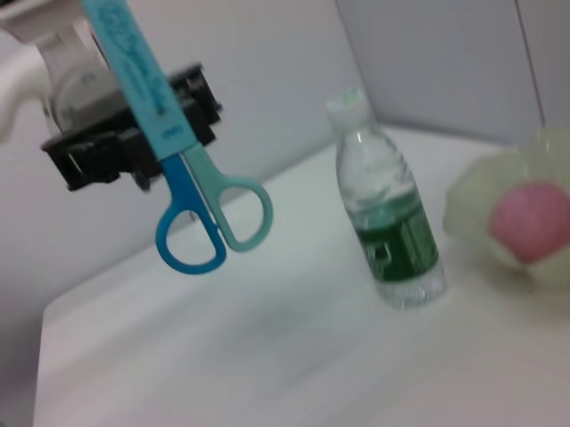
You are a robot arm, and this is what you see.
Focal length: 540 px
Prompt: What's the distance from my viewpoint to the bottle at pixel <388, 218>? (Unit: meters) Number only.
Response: 0.416

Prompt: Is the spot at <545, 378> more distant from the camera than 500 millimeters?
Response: No.

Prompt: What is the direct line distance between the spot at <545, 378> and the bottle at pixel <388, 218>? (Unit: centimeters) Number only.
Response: 15.1

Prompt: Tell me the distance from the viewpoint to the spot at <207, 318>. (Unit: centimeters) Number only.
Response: 57.5

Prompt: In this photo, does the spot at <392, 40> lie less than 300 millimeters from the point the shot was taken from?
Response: No.

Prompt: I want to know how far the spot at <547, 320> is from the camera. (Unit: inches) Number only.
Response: 14.9

